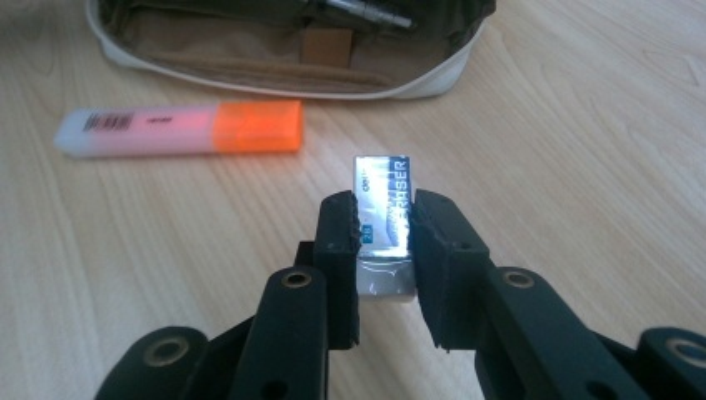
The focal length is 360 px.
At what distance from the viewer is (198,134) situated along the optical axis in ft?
0.551

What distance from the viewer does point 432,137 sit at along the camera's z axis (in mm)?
176

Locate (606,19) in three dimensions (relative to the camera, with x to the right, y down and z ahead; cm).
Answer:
(14.8, -10.5, 20.9)

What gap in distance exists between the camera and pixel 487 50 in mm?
202

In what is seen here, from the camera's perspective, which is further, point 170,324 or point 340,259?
point 170,324

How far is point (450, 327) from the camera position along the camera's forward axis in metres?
0.077

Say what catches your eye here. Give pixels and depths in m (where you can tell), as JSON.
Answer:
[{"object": "eraser", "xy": [383, 225], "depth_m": 0.093}, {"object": "pen", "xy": [367, 15]}]

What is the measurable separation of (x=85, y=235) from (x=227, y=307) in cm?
7.7

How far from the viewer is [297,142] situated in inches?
6.61

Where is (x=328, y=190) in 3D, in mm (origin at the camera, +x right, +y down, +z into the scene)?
(-11, -4, 165)

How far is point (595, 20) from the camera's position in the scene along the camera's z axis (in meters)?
0.209

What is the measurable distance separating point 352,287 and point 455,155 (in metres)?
0.113

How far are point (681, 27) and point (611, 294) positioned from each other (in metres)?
0.171

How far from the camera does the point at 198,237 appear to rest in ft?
0.517

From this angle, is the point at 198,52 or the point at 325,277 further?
the point at 198,52

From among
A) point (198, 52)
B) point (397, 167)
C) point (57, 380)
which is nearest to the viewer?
point (397, 167)

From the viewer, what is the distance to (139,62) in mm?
193

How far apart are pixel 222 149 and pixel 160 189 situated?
3.5cm
